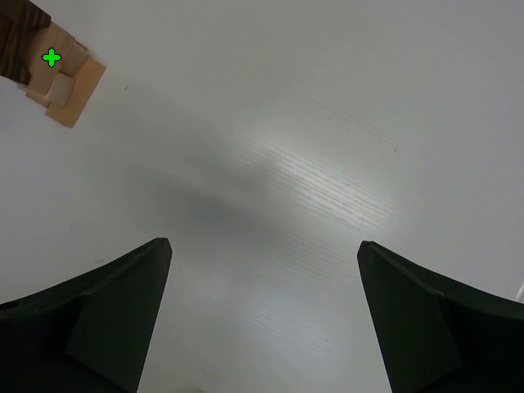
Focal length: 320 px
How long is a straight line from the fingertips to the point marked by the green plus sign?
~26.5 centimetres

